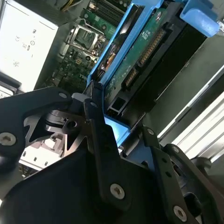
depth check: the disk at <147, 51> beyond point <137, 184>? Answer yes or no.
Yes.
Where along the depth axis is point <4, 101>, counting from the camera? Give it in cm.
8.0 cm.
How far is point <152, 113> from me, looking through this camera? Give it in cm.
45.2 cm.
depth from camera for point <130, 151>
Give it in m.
0.126 m.
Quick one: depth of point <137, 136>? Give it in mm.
127 mm.
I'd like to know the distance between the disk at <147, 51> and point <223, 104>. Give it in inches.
18.3 in.
